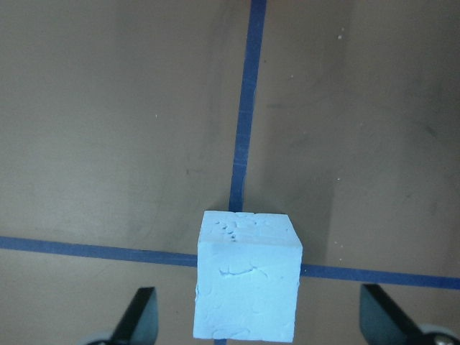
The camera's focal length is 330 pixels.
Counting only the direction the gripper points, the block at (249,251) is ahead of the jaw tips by 0.029 meters.
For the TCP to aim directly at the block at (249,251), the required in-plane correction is 0.002 meters to the left and 0.010 meters up.
